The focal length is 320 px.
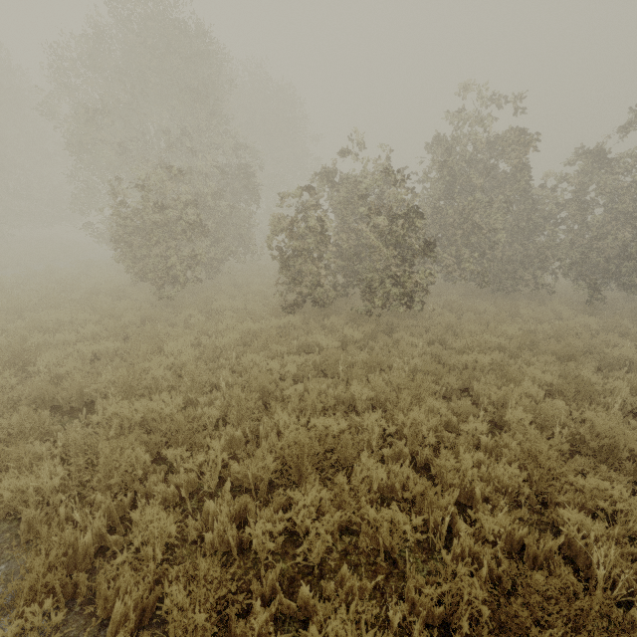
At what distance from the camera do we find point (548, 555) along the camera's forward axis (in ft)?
10.8

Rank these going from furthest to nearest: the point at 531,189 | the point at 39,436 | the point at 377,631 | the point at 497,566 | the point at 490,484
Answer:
the point at 531,189
the point at 39,436
the point at 490,484
the point at 497,566
the point at 377,631

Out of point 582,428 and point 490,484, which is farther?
point 582,428

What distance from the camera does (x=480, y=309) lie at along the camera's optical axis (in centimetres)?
1166

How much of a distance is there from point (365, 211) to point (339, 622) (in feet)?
26.7

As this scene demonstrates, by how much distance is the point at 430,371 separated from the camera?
6.70 meters

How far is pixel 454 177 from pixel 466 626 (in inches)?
482

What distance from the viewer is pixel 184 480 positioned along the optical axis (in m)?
4.00

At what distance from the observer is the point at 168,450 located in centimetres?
437

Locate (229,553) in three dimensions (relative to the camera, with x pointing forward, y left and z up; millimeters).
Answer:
(3391, 948, -2506)

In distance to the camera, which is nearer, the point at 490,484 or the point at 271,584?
the point at 271,584

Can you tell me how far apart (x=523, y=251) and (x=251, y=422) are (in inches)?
534

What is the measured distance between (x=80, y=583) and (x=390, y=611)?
9.03 ft

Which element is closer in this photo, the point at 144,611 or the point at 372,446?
the point at 144,611

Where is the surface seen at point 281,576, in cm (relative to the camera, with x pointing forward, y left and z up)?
(320, 37, -259)

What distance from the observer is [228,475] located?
4254mm

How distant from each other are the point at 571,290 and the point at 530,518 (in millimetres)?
14614

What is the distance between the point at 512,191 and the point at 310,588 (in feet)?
44.3

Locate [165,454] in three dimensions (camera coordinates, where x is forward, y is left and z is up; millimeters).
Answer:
(4727, 2267, -2016)

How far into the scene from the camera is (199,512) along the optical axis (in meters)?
3.85

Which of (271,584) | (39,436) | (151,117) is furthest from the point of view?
(151,117)

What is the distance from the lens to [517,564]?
3082mm

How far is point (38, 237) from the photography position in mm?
27688
